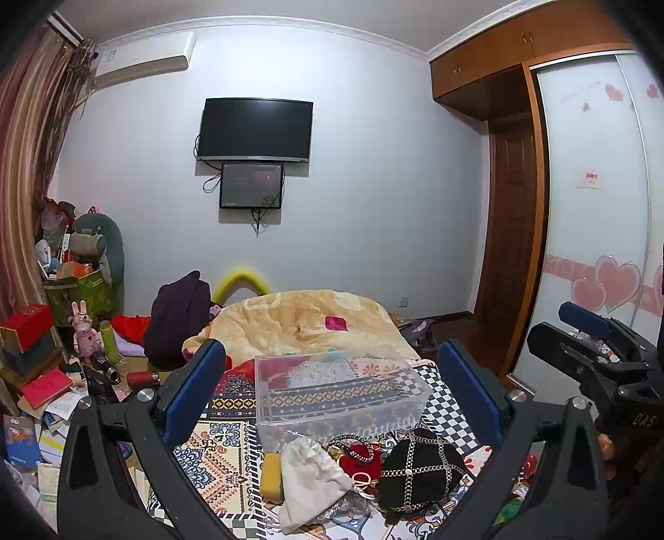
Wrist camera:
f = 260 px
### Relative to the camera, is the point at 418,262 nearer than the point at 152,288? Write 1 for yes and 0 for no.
0

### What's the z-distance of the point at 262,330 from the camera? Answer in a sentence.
The range from the camera to the point at 262,330 is 2.9 feet.

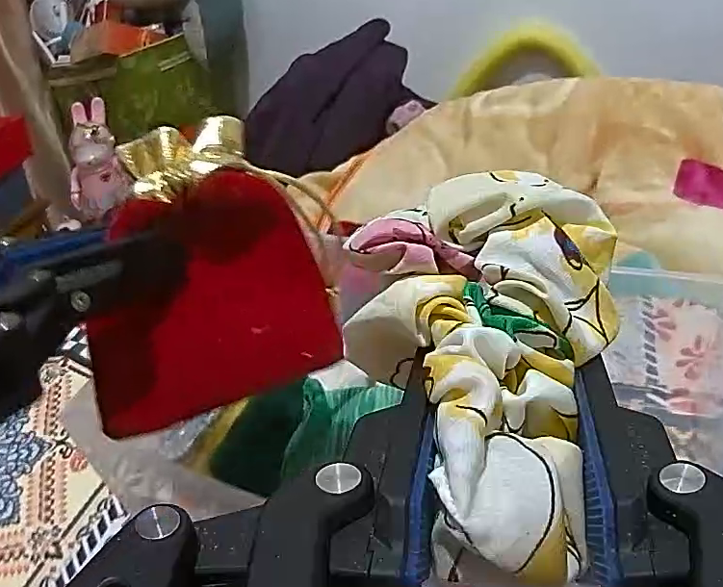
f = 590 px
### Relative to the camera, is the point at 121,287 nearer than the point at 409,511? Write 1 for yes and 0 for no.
0

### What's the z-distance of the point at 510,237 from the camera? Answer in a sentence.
The range from the camera to the point at 510,237 is 0.4 feet.

